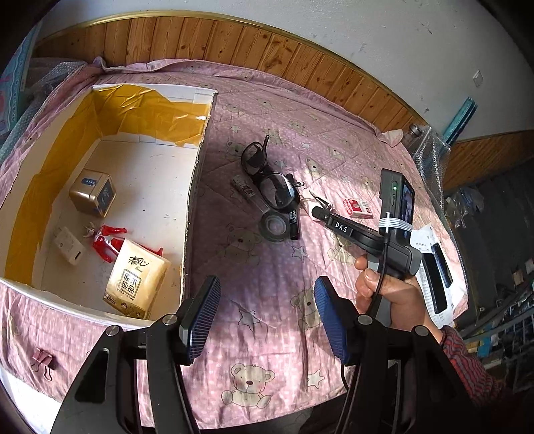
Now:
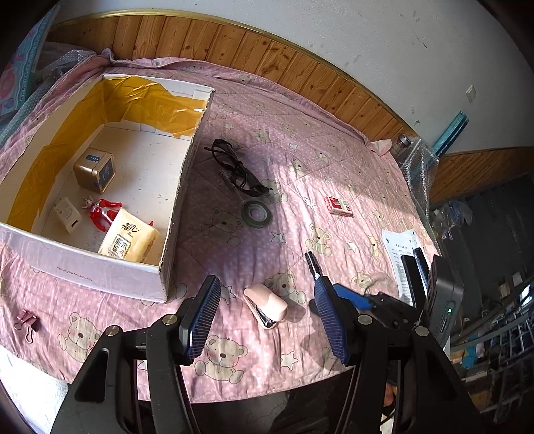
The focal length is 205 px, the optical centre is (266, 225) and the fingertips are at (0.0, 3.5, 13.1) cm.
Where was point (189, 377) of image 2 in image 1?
[216, 407]
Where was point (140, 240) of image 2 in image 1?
[150, 275]
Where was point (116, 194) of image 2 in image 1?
[120, 218]
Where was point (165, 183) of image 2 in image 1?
[171, 200]
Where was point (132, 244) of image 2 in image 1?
[142, 279]
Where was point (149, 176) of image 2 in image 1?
[153, 194]
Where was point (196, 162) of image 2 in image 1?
[204, 172]
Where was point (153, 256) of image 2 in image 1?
[166, 287]
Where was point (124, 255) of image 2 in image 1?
[135, 292]
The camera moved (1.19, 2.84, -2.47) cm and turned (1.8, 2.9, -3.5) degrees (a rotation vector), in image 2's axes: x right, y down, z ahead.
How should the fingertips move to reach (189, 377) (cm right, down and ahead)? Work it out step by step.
Match in image 1: (216, 407)
Lens distortion: too large to triangulate
Depth ≈ 17.3 cm
Right of the camera ≈ -8.8 cm
Down from the camera ≈ 17.2 cm
Offset = (right, down, depth) − fingertips = (-8.8, 17.2, 17.3) − (0.0, 3.5, 13.1) = (-8.8, 13.7, 4.2) cm
Between the fingers? no
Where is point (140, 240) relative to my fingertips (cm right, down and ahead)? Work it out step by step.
Match in image 1: (150, 275)
Lens distortion: too large to triangulate
Depth ≈ 18.2 cm
Right of the camera ≈ -13.0 cm
Down from the camera ≈ 1.5 cm
Offset = (right, down, depth) − fingertips = (-13.0, 1.5, 18.2) − (0.0, 3.5, 13.1) = (-13.0, -2.0, 5.1) cm
Between the fingers? no
